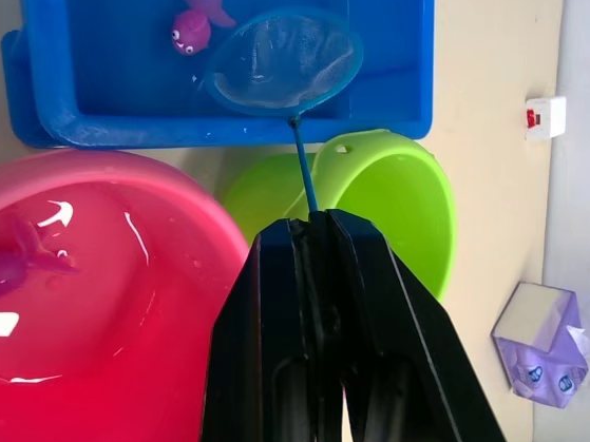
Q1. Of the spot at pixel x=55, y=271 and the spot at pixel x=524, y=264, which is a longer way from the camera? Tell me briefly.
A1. The farther one is the spot at pixel x=524, y=264.

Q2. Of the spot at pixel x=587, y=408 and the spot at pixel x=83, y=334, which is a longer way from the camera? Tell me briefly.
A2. The farther one is the spot at pixel x=587, y=408.

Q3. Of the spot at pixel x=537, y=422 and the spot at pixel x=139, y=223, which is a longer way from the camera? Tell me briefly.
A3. The farther one is the spot at pixel x=537, y=422.

